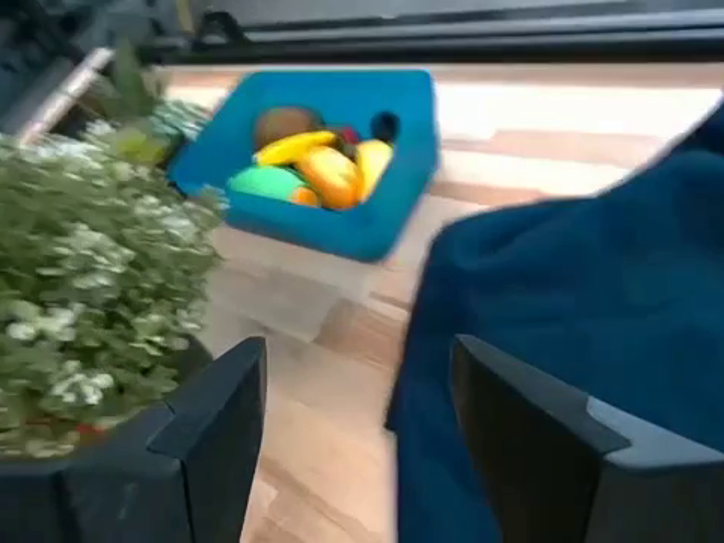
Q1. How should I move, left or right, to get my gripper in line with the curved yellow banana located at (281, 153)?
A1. Left

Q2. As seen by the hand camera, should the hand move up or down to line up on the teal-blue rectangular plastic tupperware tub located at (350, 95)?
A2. Up

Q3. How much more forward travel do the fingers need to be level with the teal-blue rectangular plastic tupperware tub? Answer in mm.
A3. 306 millimetres

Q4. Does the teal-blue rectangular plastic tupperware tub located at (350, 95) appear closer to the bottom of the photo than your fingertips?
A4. No

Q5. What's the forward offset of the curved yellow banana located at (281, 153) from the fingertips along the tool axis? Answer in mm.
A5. 299 millimetres

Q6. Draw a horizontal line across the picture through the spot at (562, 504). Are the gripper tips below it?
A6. No

